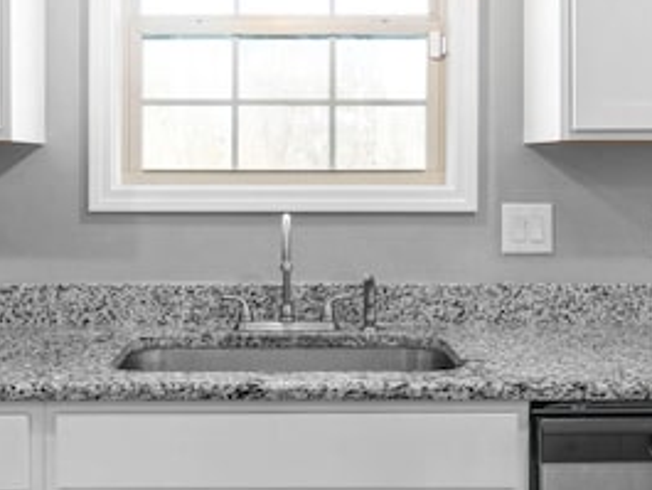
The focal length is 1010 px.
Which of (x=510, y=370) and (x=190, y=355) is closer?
(x=510, y=370)

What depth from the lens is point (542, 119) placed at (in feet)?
7.99

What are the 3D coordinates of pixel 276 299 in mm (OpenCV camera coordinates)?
(-126, 135, 2594)

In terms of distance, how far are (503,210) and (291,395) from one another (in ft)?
3.10

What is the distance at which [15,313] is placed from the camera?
2572 mm

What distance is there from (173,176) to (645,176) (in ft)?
4.02

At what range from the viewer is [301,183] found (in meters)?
2.65

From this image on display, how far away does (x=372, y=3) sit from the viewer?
2669 millimetres

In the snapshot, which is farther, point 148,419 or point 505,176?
point 505,176

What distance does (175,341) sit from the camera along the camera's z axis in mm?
2471

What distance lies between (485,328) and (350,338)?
1.12 ft

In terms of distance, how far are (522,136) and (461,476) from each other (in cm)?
100

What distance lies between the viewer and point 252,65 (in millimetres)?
2674

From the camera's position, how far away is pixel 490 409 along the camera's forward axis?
6.46 feet

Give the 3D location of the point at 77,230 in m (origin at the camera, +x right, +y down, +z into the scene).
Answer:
(-0.64, -0.04, 2.59)

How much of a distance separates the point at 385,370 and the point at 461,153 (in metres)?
0.59

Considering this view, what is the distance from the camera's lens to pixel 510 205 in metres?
2.63

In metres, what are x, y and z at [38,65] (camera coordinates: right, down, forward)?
(-0.72, -0.45, 2.48)

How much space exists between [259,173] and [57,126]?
54 cm

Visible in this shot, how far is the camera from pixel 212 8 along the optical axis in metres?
2.65
